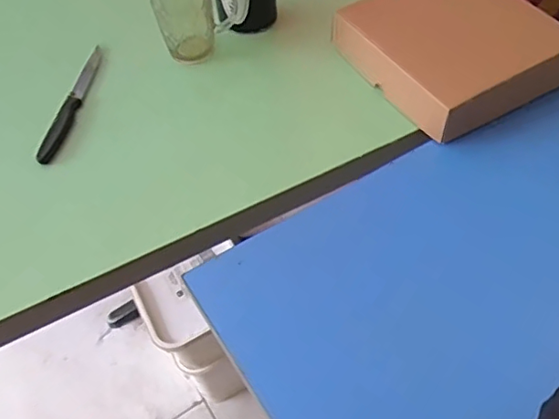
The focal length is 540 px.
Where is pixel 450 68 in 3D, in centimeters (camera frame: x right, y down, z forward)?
(22.1, -18.2, 68.1)

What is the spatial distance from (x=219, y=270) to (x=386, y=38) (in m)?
0.37

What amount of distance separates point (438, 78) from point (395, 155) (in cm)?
15.5

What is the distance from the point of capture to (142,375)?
121.5 cm

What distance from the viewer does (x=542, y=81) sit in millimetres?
614

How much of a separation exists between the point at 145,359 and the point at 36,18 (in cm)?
72.3

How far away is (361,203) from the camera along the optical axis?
1.914 feet

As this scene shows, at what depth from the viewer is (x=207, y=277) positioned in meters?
0.52

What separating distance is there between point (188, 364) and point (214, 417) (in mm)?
182

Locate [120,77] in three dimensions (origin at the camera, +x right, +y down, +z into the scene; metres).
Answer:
(-0.196, -0.165, 0.704)

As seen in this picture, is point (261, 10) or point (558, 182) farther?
point (261, 10)

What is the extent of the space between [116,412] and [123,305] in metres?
0.24

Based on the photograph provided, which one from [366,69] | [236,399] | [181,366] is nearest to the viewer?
[366,69]

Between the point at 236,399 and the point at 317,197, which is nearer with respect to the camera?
the point at 317,197

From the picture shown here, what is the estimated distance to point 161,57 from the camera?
0.72 m

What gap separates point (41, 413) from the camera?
113.6 centimetres

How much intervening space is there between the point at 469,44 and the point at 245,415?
0.87m

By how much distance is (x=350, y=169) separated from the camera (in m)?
0.60

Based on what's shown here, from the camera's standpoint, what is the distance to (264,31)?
2.496 ft

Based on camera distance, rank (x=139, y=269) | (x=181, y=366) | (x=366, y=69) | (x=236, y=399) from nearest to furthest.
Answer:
(x=139, y=269) < (x=366, y=69) < (x=181, y=366) < (x=236, y=399)

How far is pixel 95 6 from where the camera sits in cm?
109.5

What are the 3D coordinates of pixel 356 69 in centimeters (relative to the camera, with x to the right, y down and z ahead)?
(9.8, -17.5, 67.4)

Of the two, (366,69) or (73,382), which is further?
(73,382)
